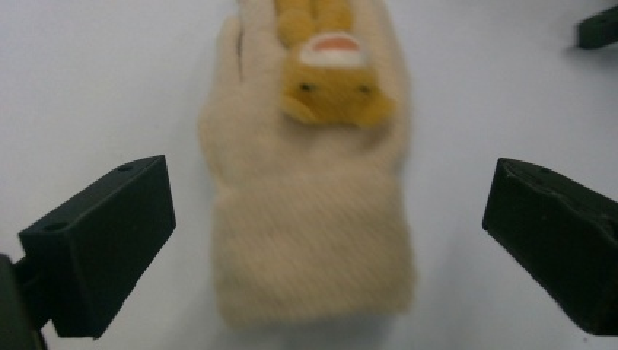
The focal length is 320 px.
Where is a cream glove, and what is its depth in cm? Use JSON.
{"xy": [314, 212], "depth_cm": 12.3}
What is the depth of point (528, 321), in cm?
14.5
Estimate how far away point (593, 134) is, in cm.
18.3
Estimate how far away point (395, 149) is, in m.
0.165
